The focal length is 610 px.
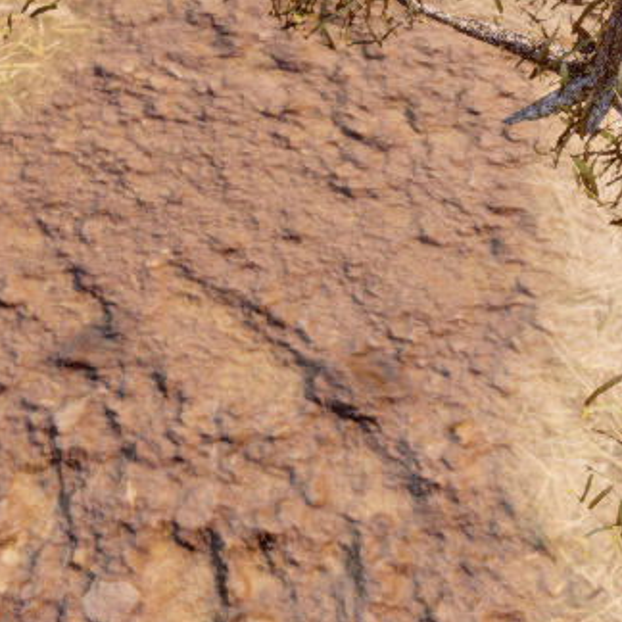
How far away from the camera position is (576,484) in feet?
9.19

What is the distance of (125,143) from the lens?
363 cm

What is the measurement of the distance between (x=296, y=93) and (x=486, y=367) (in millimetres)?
2099

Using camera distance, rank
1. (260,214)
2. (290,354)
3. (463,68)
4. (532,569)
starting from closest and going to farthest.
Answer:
(532,569), (290,354), (260,214), (463,68)

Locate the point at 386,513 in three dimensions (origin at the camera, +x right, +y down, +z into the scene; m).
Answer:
(0.30, 0.86, 2.63)

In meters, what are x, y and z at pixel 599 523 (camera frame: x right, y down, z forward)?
(1.18, 0.89, 2.72)

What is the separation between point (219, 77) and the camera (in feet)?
13.1

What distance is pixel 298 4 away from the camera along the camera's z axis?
13.6ft

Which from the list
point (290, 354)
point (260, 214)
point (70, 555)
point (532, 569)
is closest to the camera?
point (70, 555)

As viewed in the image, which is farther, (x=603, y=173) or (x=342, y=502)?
(x=603, y=173)

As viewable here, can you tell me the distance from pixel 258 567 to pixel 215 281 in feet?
4.67

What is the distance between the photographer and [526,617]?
2479 mm

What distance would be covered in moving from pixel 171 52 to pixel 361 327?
235cm

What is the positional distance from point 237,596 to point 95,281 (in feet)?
5.55

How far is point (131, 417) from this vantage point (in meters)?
2.72

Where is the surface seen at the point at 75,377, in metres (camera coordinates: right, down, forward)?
(-1.13, 0.32, 2.79)

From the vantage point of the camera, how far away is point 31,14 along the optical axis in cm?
403

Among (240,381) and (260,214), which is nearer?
(240,381)

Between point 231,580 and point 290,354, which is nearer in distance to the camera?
point 231,580

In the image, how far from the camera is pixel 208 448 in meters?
2.68

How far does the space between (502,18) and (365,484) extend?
10.8 feet

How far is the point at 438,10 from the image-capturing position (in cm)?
443

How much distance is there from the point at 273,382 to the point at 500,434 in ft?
3.42
